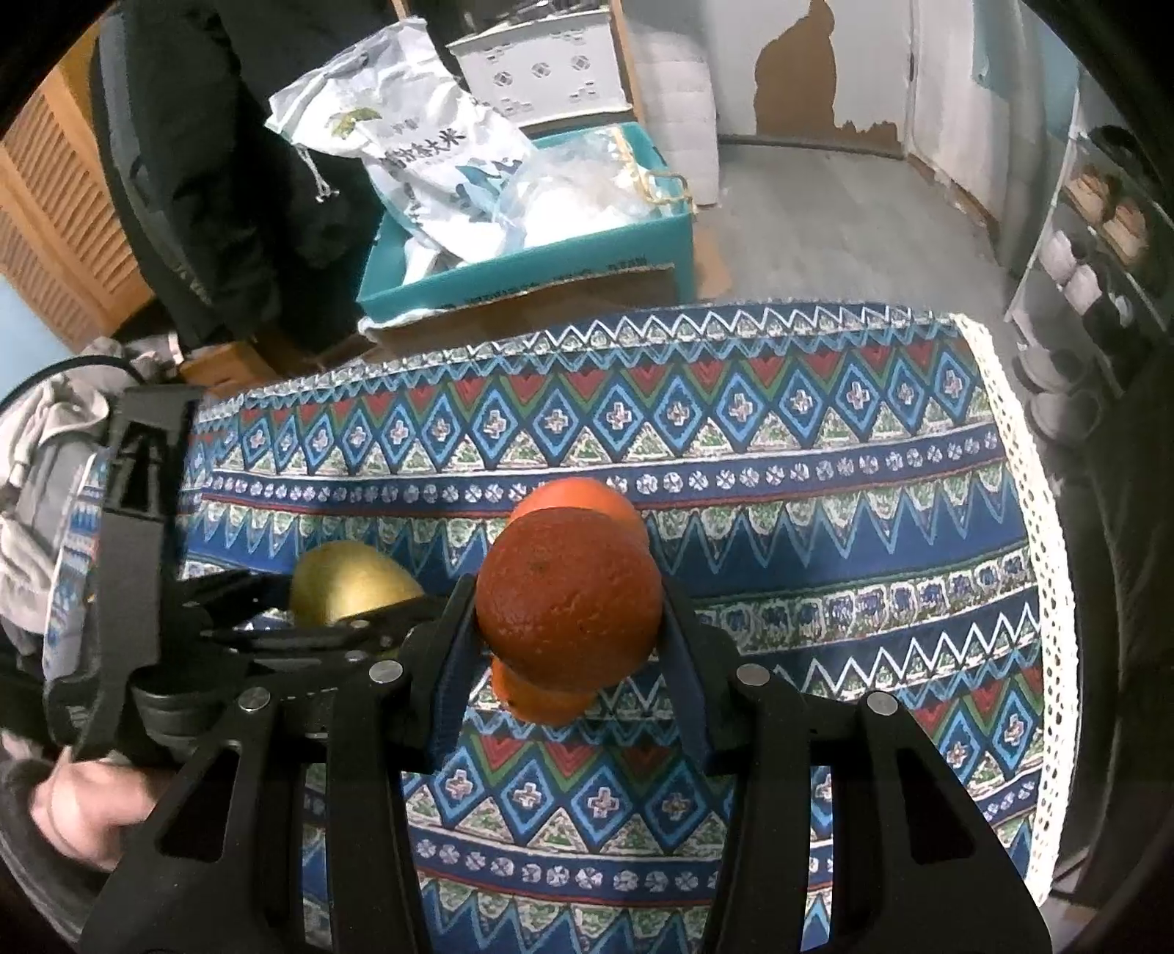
What's the actual width across the orange at (569,597)?
A. 76 millimetres
B. 23 millimetres
C. 42 millimetres
D. 138 millimetres
Answer: C
Let me know the depth of the teal box.
A. 382 millimetres
B. 260 millimetres
Answer: A
